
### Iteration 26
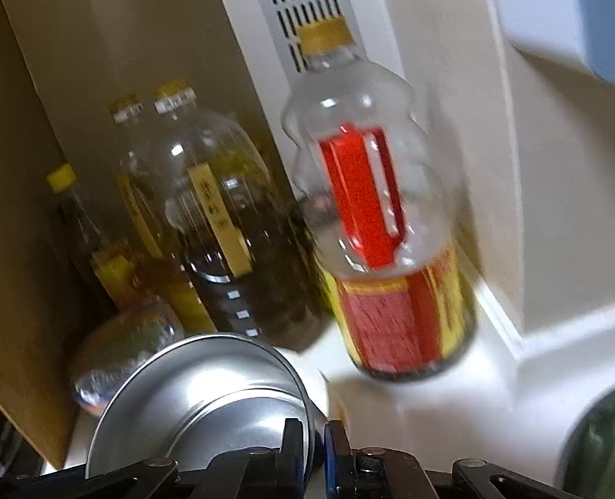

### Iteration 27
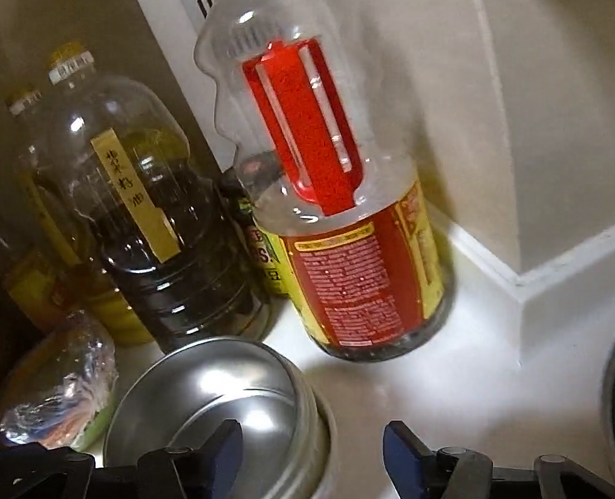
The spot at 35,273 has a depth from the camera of 15.7 in.
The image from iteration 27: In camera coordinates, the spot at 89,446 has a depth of 13.3 in.
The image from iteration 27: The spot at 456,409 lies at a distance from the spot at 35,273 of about 15.9 in.
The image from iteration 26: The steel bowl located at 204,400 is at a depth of 7.4 in.
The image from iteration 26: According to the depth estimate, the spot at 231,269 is 15.5 in from the camera.
